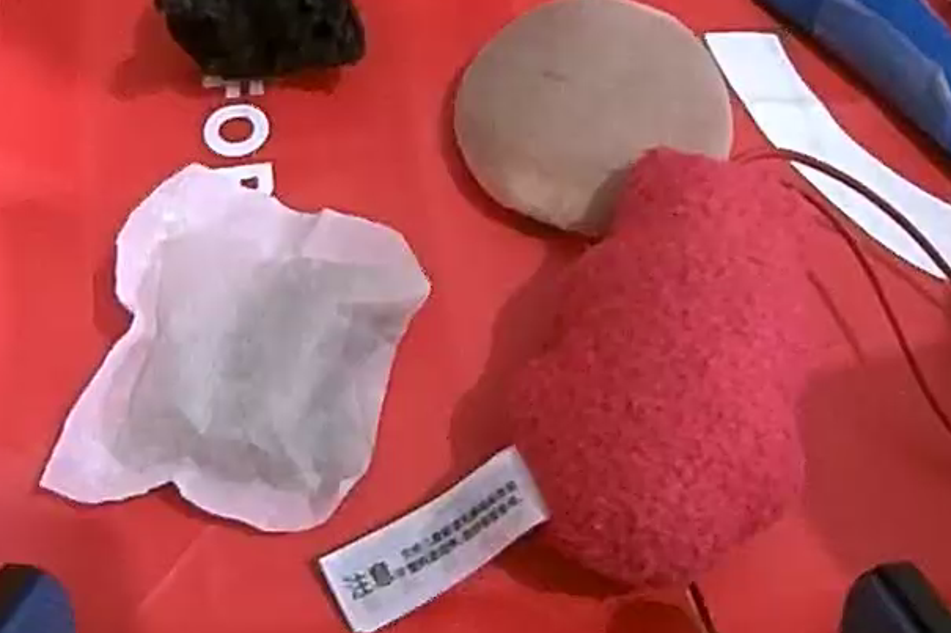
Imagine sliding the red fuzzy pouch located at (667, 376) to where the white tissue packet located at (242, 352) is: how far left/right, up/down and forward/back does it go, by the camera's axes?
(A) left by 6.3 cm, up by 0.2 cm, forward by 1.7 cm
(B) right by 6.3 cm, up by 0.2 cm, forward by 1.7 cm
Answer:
(A)
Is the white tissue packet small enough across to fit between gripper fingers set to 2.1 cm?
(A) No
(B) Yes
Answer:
(A)
